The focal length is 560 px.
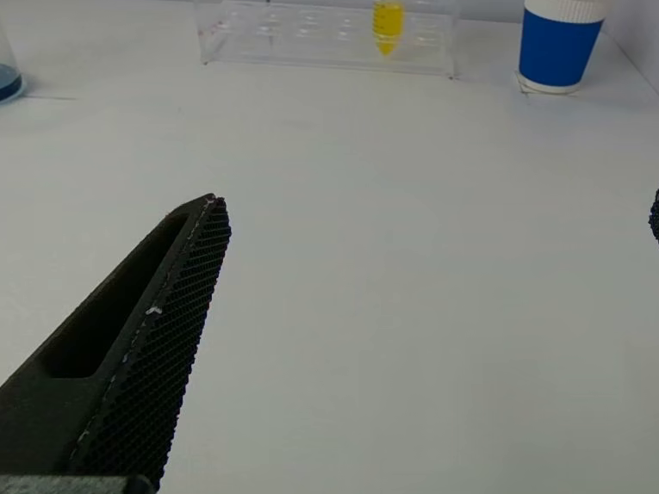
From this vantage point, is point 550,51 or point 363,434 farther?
point 550,51

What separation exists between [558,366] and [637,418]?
0.131 feet

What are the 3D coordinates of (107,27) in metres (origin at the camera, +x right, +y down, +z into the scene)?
(-0.227, -0.228, 0.601)

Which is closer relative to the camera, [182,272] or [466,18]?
[182,272]

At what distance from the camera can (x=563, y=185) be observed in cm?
37.4

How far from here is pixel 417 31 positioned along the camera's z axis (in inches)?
20.26

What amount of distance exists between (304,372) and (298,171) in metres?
0.169

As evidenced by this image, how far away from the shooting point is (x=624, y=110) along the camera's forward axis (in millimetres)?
462

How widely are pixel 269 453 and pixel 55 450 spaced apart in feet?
0.560

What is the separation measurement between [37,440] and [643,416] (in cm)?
24.4

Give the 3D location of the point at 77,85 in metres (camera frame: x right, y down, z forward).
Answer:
(-0.209, -0.136, 0.495)

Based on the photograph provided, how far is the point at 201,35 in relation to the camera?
0.523 m

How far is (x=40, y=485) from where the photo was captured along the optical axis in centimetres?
6.6

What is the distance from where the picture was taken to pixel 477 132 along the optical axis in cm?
43.0

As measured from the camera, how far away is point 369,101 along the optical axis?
471 mm

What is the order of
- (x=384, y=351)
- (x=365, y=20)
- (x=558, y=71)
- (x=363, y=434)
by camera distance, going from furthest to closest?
(x=365, y=20)
(x=558, y=71)
(x=384, y=351)
(x=363, y=434)

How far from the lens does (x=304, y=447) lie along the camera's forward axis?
0.233 meters

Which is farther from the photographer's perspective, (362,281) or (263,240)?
(263,240)

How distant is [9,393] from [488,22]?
0.661m

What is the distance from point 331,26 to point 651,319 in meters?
0.442

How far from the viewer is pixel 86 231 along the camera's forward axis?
1.127 ft

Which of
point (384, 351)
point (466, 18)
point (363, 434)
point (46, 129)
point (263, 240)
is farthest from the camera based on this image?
point (466, 18)

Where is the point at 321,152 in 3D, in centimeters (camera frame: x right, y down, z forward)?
(-0.4, -6.8, 40.8)
